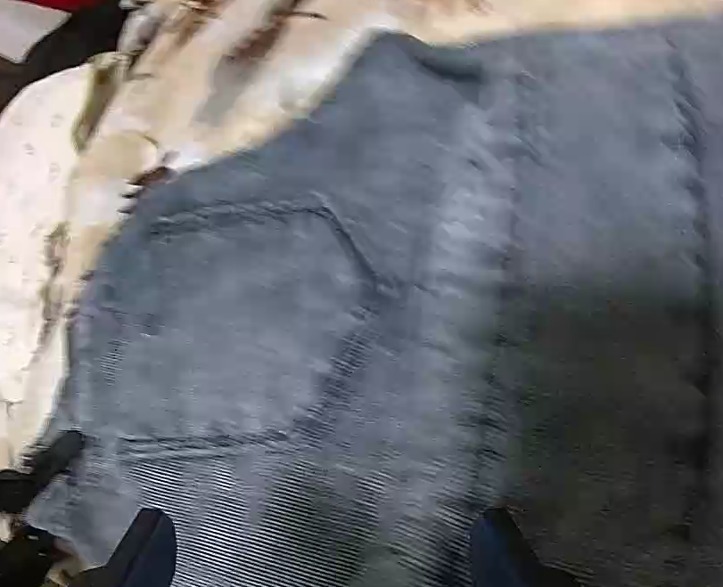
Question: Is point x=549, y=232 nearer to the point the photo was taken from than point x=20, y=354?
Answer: Yes

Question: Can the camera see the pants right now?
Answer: Yes

